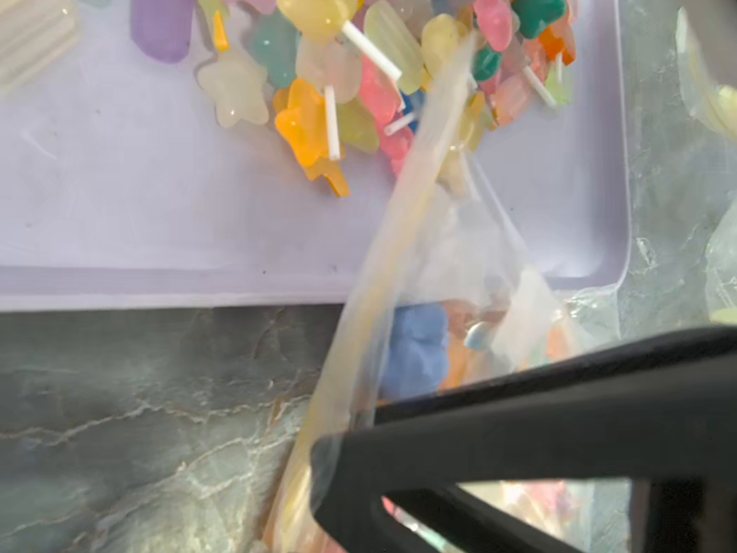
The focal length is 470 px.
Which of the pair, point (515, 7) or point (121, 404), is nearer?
point (121, 404)

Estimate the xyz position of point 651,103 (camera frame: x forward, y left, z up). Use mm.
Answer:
(381, -183, 107)

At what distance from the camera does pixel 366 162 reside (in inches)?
6.57

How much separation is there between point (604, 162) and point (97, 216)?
0.903 feet

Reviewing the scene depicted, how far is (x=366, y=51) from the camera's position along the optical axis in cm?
13.7

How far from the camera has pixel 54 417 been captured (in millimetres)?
90

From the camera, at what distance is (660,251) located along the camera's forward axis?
0.376 metres

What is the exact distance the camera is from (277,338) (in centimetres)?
13.7

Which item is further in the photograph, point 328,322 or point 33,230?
point 328,322

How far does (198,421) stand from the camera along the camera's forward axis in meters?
0.116

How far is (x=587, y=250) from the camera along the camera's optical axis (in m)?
0.285

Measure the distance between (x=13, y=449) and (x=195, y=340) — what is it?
0.048m

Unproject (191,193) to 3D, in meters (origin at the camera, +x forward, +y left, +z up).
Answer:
(0.118, 0.046, 0.020)

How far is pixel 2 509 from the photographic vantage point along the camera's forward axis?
0.081m

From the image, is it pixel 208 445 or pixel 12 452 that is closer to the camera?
pixel 12 452

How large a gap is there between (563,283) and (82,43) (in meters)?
0.226

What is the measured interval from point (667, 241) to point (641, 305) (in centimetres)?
6.8

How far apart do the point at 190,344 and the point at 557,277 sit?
0.647ft

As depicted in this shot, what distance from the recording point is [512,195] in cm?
23.4

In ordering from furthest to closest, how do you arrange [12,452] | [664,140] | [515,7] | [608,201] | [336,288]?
[664,140], [608,201], [515,7], [336,288], [12,452]

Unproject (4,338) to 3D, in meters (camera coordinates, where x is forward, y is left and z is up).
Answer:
(0.085, 0.077, -0.012)

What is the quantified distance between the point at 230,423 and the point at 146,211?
58 millimetres

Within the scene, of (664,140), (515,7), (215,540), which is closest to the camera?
(215,540)
